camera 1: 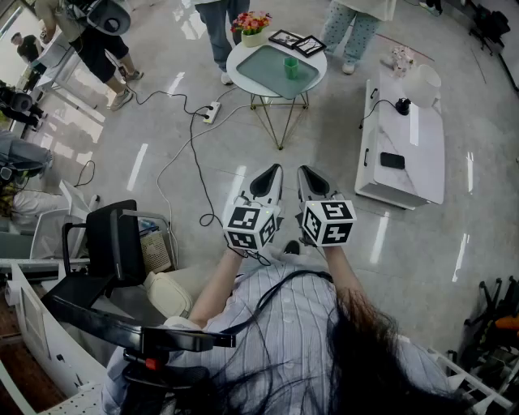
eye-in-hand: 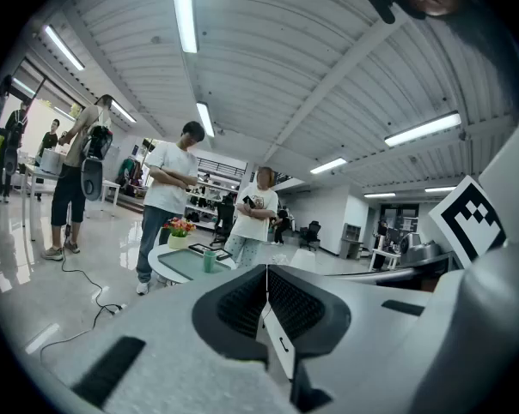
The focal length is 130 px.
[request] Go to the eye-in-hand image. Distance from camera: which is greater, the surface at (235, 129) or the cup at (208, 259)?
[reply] The surface at (235, 129)
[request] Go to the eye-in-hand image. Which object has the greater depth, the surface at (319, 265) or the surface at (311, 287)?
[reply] The surface at (319, 265)
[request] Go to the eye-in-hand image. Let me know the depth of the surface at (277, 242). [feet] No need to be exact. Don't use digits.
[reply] Fourteen feet
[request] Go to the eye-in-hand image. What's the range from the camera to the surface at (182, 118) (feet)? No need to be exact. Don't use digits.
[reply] Nine feet
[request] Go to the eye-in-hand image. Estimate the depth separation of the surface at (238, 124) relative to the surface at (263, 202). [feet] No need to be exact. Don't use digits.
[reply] Four feet
